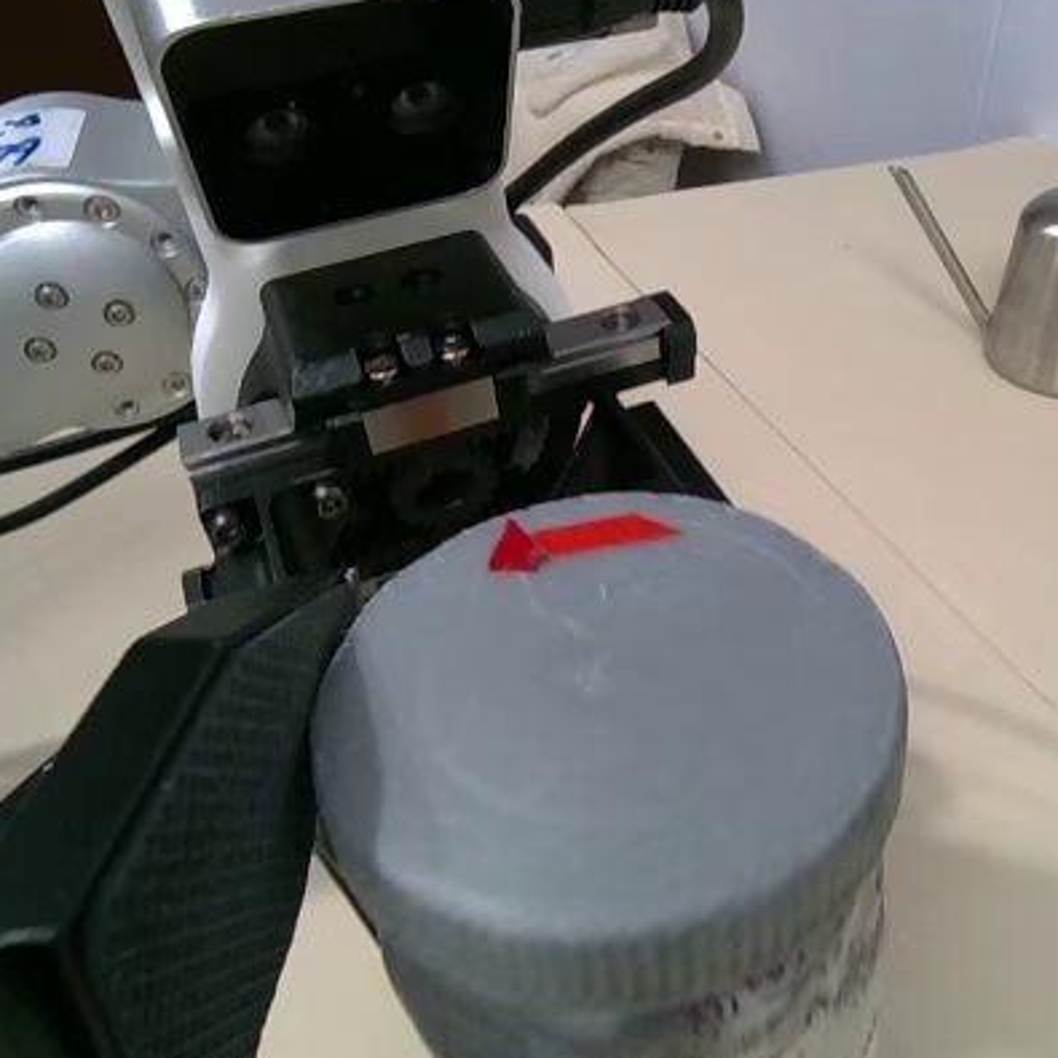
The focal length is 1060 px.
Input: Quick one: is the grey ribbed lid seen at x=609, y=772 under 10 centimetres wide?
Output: yes
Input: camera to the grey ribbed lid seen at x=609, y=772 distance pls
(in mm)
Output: 79 millimetres
